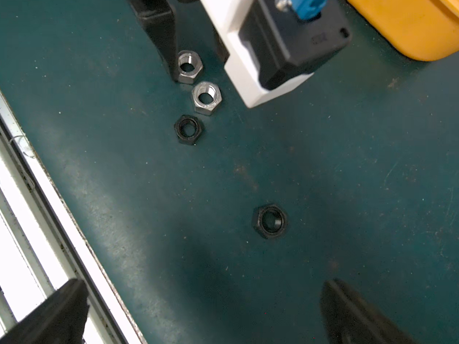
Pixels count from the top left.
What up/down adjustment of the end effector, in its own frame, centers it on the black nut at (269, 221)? down 0.049 meters
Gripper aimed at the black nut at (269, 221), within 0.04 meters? no
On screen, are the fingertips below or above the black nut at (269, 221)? below
